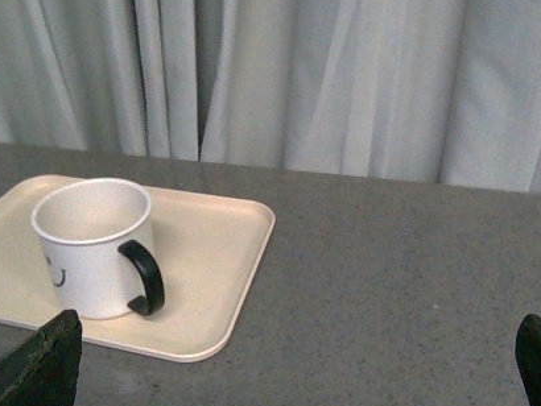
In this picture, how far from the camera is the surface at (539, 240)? 549 millimetres
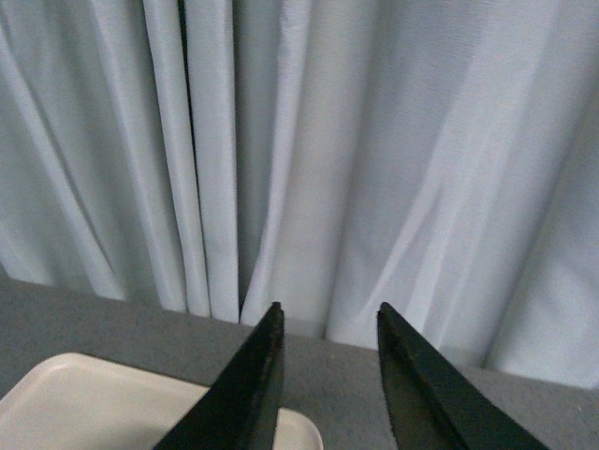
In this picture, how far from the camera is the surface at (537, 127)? 316 millimetres
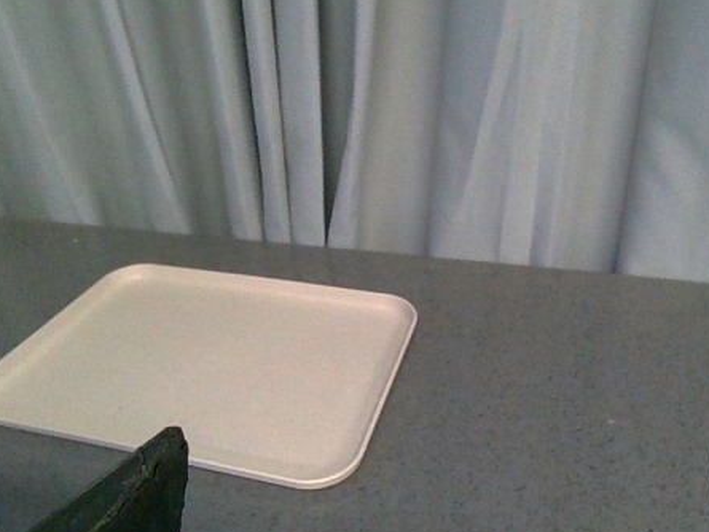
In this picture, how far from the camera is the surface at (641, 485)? 388 millimetres
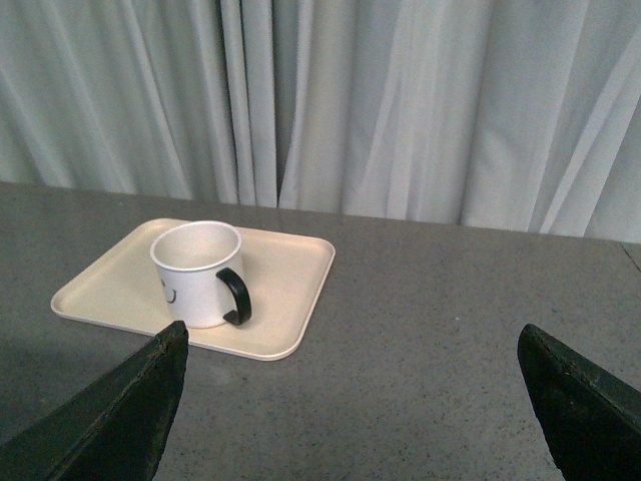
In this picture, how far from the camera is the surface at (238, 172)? 669 millimetres
